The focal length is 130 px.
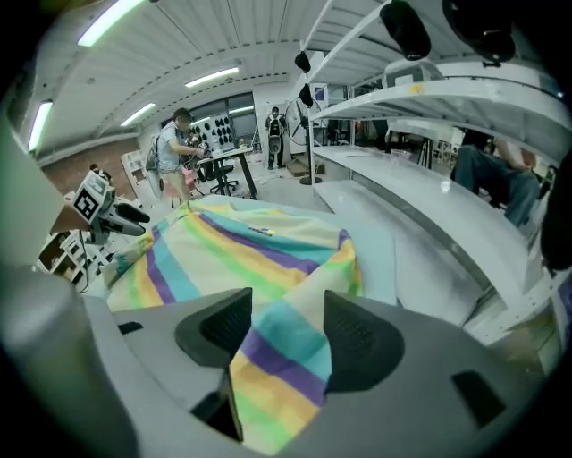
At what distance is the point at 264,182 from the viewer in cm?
266.4

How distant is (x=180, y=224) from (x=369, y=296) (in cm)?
40.2

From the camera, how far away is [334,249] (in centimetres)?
18.6

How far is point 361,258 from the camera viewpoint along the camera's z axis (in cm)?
18.8

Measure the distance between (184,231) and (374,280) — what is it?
14.55 inches

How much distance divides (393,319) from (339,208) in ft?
4.21

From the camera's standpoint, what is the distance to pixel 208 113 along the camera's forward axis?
331.9 centimetres

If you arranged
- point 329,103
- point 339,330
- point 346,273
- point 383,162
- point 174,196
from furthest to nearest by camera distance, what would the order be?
1. point 329,103
2. point 174,196
3. point 383,162
4. point 346,273
5. point 339,330

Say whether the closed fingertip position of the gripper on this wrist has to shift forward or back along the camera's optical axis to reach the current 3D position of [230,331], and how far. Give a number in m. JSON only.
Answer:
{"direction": "back", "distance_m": 0.043}

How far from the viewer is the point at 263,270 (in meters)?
0.19

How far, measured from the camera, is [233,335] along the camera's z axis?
0.07 m

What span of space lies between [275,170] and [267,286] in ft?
11.78

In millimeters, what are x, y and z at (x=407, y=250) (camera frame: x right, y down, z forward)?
(796, 162, 722)

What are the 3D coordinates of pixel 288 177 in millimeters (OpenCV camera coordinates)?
(18, -1038, 2765)

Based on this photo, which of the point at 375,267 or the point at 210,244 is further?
the point at 210,244

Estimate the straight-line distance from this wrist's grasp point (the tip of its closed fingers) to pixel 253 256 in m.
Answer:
0.11

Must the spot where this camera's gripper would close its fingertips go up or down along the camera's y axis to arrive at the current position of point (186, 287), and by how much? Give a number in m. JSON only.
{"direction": "down", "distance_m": 0.041}

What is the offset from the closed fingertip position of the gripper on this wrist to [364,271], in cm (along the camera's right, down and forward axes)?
(11.5, 1.0, 6.4)

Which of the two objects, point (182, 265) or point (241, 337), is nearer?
point (241, 337)

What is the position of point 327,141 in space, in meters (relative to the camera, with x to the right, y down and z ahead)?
(1.408, -2.978, 4.200)

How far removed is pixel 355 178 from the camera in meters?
1.73

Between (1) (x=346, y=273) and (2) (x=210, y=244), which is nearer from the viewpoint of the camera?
(1) (x=346, y=273)

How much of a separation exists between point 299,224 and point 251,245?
0.09 m

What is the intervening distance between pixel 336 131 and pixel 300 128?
1424 millimetres

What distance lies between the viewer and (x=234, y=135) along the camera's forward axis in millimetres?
3928

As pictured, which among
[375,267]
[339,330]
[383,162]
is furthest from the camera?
[383,162]

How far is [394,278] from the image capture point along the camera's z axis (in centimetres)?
15.0
